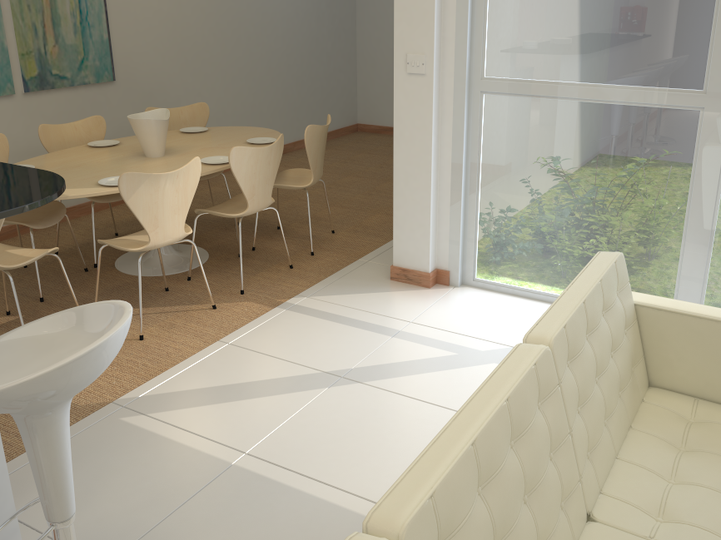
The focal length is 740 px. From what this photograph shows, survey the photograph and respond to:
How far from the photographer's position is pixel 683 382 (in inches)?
97.6

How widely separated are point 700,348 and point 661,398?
0.21 meters

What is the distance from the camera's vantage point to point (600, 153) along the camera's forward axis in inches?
153

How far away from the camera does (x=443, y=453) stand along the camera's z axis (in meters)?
1.41

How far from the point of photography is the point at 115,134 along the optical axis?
6176mm

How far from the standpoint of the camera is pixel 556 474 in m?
1.78

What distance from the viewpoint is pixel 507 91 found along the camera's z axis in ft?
13.2

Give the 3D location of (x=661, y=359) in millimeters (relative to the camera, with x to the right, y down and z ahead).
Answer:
(1028, 307, 2496)

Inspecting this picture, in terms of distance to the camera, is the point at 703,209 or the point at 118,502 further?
the point at 703,209

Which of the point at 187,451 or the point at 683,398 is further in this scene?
the point at 187,451

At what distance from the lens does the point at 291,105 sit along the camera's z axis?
8138 millimetres

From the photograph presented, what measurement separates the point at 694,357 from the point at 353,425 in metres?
1.40

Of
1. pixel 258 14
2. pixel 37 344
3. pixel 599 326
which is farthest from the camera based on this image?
pixel 258 14

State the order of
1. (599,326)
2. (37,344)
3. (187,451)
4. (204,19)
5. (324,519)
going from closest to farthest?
(37,344) → (599,326) → (324,519) → (187,451) → (204,19)

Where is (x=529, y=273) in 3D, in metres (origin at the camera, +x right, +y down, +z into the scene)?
(1.00, 0.02, 4.33)

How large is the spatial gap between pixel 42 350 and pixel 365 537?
3.57ft

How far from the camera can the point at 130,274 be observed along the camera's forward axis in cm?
482

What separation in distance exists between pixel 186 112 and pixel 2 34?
1.35 meters

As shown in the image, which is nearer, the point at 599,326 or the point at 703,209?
the point at 599,326

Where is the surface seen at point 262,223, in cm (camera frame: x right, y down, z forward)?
(-77, -37, 582)

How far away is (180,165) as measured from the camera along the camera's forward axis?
4.51 metres

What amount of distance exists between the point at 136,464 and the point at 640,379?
191 cm

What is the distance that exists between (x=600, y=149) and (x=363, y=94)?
5.68 metres
